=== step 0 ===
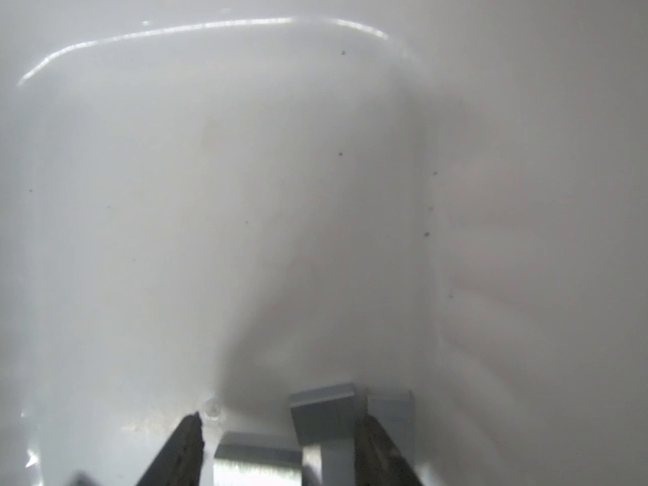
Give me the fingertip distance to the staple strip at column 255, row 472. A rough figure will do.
2 centimetres
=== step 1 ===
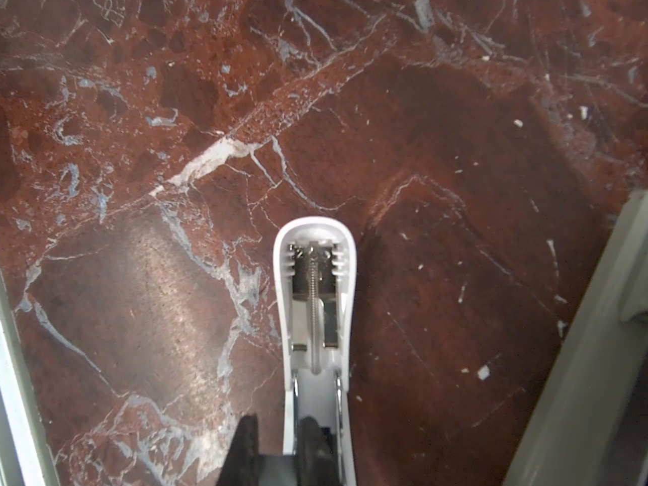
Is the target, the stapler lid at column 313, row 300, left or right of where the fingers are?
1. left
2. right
2. right
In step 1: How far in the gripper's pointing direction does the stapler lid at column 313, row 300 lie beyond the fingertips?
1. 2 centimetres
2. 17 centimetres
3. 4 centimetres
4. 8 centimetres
3. 4 centimetres
